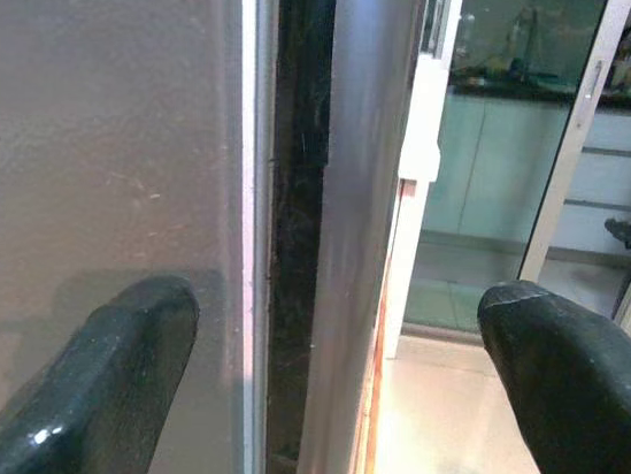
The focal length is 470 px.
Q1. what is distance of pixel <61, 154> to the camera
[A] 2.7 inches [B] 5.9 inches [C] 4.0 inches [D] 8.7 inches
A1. C

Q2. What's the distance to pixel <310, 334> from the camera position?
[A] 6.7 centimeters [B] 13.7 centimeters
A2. B

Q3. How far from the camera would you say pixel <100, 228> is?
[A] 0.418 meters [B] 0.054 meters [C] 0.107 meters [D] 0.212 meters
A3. C

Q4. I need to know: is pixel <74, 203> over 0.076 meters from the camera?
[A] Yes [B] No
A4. A

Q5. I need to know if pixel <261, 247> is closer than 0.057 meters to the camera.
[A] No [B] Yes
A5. A

